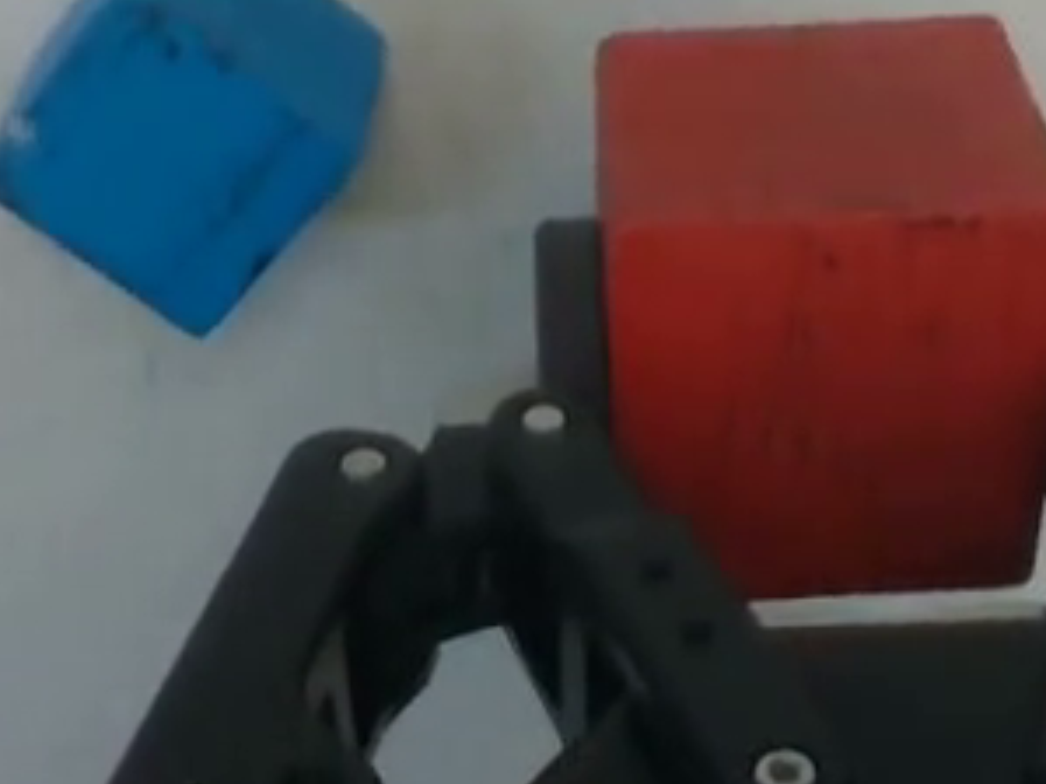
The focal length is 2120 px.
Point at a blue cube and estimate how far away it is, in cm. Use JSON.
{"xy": [187, 103], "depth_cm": 36.0}
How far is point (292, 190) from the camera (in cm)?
37.1
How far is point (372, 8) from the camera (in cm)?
40.2
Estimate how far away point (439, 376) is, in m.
0.453
